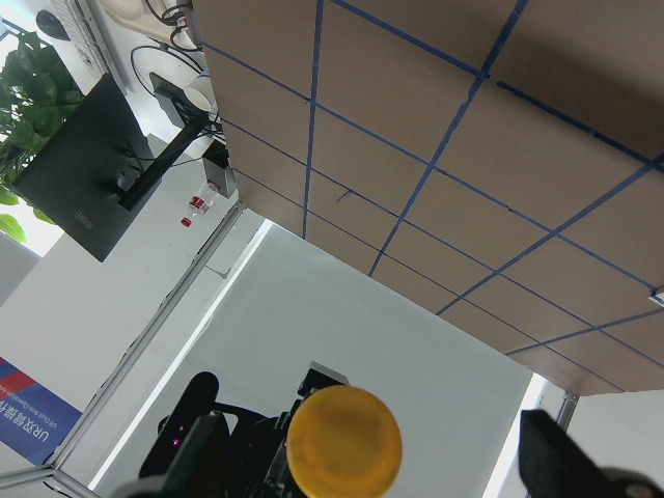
(1) What's the distance between the spot at (471, 333) and the spot at (488, 191), in inches? Tell me briefly.
Solution: Somewhere around 30.3 inches.
(2) Compute the depth of the spot at (374, 54) in camera coordinates. (Unit: inches) Tell me briefly.
Solution: Roughly 27.1 inches.
(3) The spot at (488, 191) is how far from the camera, in inches? Tell me briefly.
Solution: Close to 32.4 inches.
(4) Say how far the spot at (548, 257) is from the spot at (554, 184). (Unit: inches) Tell me briefly.
Solution: ~8.9 inches
(5) How far is the spot at (172, 67) from me, looking through this camera, in inches? Tell me briefly.
Solution: 46.3 inches, roughly.
